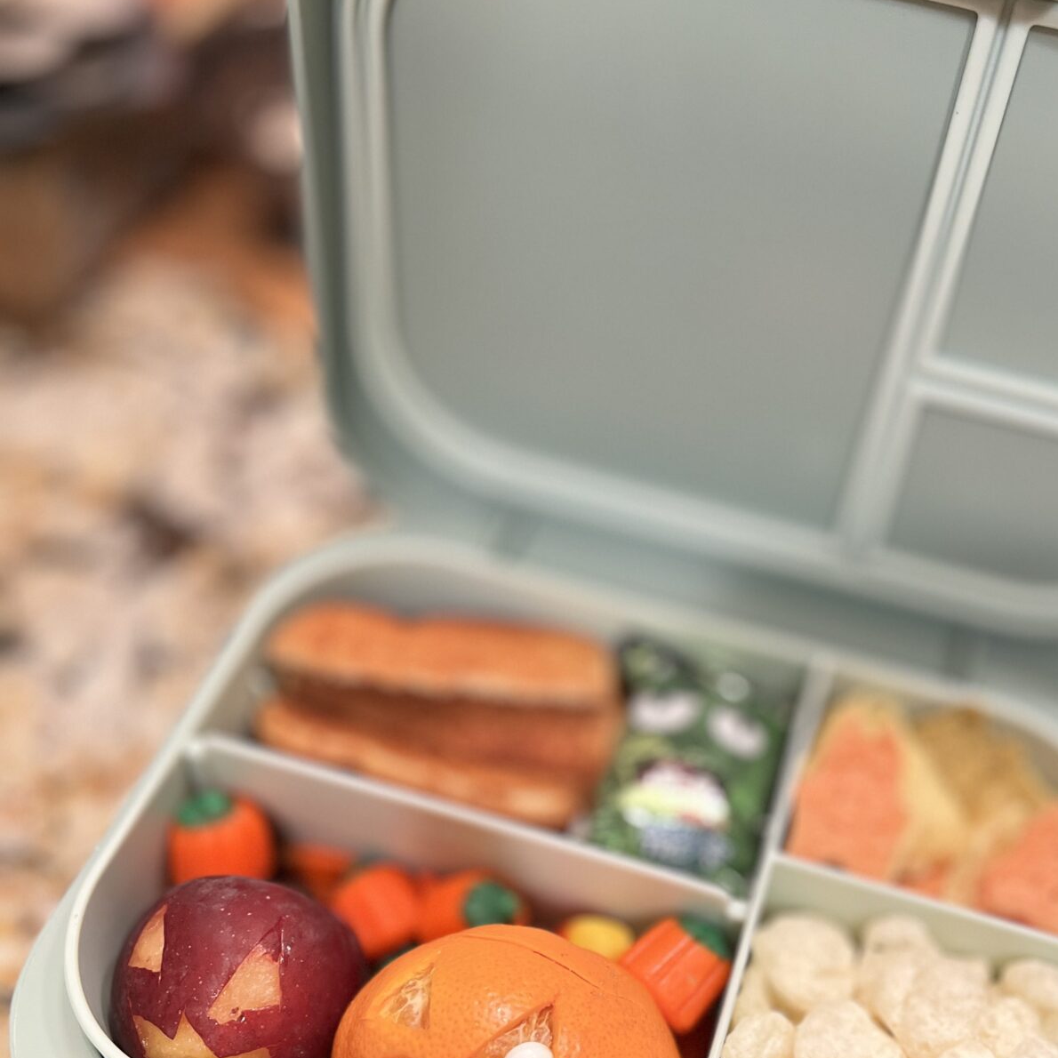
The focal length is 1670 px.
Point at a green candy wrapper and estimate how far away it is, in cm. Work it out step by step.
Pixel: (690, 765)
Edge pixels: (685, 655), (692, 874)
Size in pixels = √((692 − 685)² + (874 − 655)²) = 219 px
Physical size ≈ 4.9 cm
Depth = focal length × physical size / size in pixels = 1670 × 4.9 / 219 = 37.4 cm
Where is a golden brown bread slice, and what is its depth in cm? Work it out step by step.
Pixel: (443, 657)
Edge pixels: (268, 639), (617, 678)
Size in pixels = √((617 − 268)² + (678 − 639)²) = 351 px
Physical size ≈ 7.9 cm
Depth = focal length × physical size / size in pixels = 1670 × 7.9 / 351 = 37.6 cm
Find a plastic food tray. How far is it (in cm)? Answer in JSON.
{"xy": [608, 893], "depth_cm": 35.5}
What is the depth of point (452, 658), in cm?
37.7
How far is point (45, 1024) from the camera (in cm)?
31.1
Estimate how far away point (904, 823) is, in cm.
36.5
